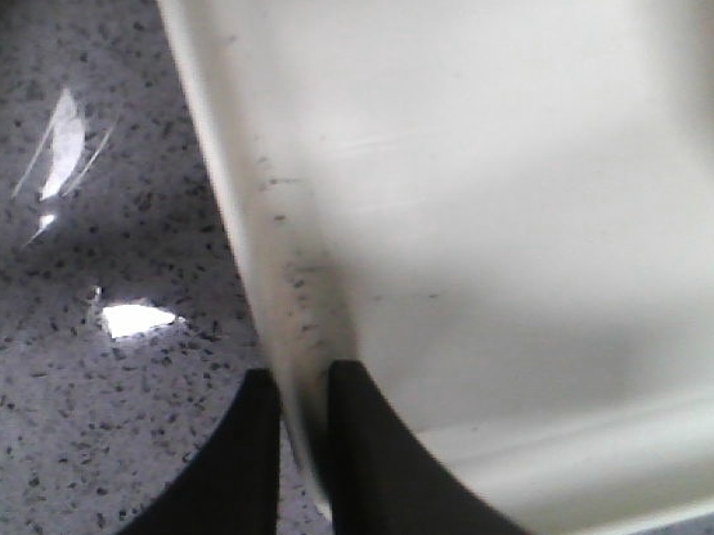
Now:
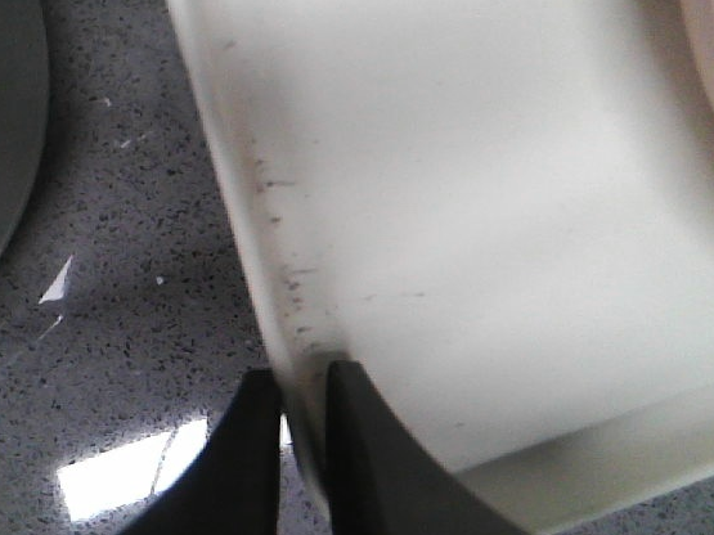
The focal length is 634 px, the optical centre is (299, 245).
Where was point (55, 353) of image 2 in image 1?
[3, 325]
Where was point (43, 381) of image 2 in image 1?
out of view
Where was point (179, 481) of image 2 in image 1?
on the gripper
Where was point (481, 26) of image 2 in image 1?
out of view
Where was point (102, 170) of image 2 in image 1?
[65, 28]
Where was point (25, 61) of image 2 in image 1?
out of view
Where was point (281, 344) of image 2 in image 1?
moved
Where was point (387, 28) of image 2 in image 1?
out of view
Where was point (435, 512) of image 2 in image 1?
on the gripper
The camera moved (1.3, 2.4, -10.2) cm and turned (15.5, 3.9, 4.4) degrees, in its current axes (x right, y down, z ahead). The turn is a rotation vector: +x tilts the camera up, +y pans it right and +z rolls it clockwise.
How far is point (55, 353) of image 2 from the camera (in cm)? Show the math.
Match in image 1: (3, 325)
Lens distortion: small
Without the rotation = (3, 325) rotated by (-15.5, -3.9, -4.4) degrees = (-64, 545)
Disparity in y = 545 − 353 = 192 px
Pixels from centre = 545 − 245 = 300 px
Depth = (focal length × move down − pixels from centre × move ahead) / disparity = (634 × 2.4 − 300 × (-10.2)) / 192 = (1521.6 − (-3060)) / 192 = 4581.6 / 192 = 23.9 cm
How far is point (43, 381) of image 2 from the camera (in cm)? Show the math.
Match in image 1: out of view, so can't triangulate
Depth ≈ 23.8 cm
